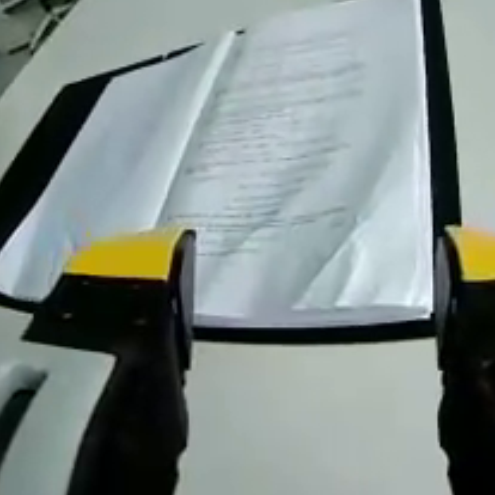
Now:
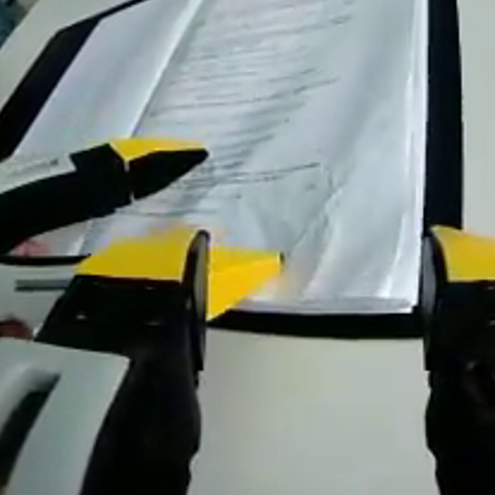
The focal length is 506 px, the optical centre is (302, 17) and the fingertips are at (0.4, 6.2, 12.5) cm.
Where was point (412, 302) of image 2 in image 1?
[429, 308]
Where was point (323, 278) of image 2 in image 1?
[351, 292]
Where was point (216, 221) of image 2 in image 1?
[257, 257]
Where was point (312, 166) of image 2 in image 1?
[338, 209]
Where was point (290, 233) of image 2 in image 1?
[322, 259]
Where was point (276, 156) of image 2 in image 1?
[306, 204]
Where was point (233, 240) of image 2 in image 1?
[273, 270]
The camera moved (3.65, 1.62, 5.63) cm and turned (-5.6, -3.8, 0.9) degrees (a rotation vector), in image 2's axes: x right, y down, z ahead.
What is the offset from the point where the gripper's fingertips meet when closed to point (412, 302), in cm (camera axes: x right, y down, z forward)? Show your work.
Match in image 1: (429, 308)
Lens distortion: too large to triangulate
Estimated depth ~ 14.8 cm
Right of the camera ~ 3.7 cm
Down from the camera ~ 9.6 cm
Offset = (right, down, depth) - fingertips = (3.7, 9.6, 14.8) - (0.4, 6.2, 12.5) = (3.3, 3.4, 2.3) cm
Is that point where the fingertips would close? no
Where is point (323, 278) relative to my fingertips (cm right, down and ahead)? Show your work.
Match in image 1: (351, 292)
Lens distortion: too large to triangulate
Estimated depth ~ 16.5 cm
Right of the camera ~ 0.8 cm
Down from the camera ~ 9.4 cm
Offset = (right, down, depth) - fingertips = (0.8, 9.4, 16.5) - (0.4, 6.2, 12.5) = (0.4, 3.2, 4.0) cm
Is that point where the fingertips would close? no
